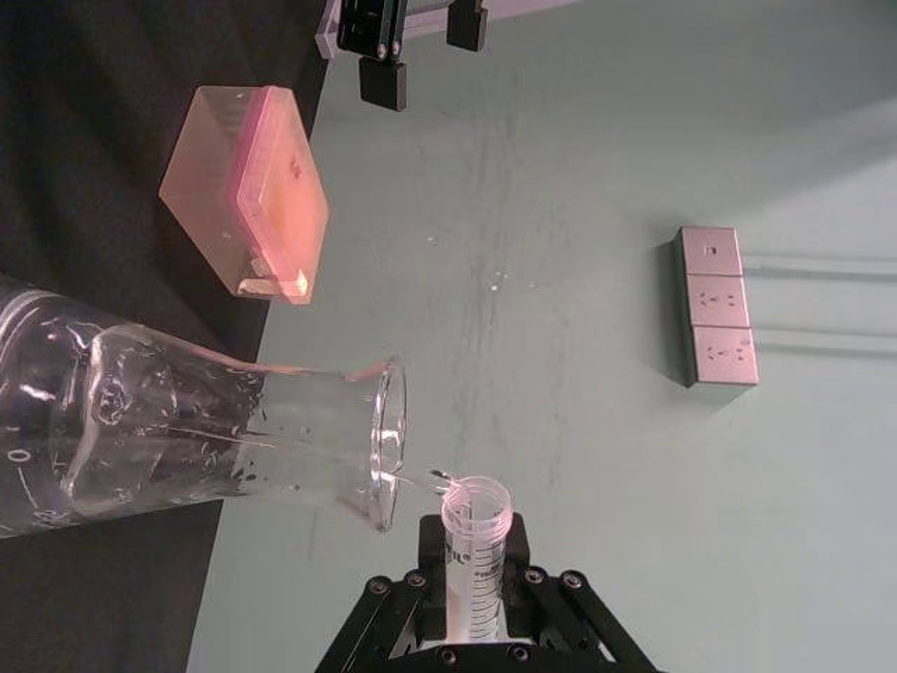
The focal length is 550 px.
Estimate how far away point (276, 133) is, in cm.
30.0
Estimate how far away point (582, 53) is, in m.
1.028
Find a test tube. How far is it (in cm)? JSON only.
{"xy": [478, 512], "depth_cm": 14.5}
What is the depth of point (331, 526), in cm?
71.6
